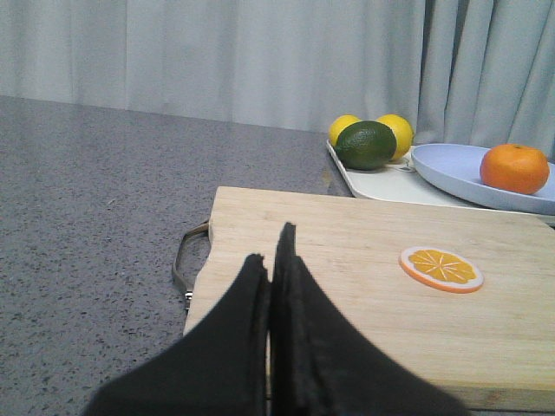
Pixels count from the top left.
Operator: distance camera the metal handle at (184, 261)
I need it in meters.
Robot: Estimated at 0.308 meters.
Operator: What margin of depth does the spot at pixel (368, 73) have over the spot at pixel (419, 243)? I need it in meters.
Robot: By about 0.402 meters.
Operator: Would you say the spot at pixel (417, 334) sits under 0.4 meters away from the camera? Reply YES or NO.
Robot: YES
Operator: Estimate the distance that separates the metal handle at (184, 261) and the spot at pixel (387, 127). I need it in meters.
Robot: It comes to 0.362 meters.
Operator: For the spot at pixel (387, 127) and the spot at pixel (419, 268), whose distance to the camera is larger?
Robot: Probably the spot at pixel (387, 127).
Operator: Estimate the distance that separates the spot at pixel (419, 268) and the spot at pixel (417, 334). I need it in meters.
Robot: 0.072 meters or so.
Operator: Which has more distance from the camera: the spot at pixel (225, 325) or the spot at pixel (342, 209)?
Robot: The spot at pixel (342, 209) is the more distant one.
